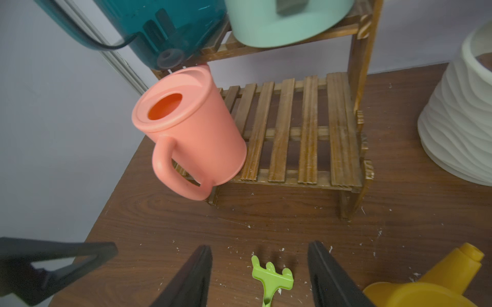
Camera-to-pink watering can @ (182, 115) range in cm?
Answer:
16.5cm, roughly.
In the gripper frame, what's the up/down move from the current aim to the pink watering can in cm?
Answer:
Shift 4.5cm up to line up.
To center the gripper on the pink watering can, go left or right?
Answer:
I'm going with left.
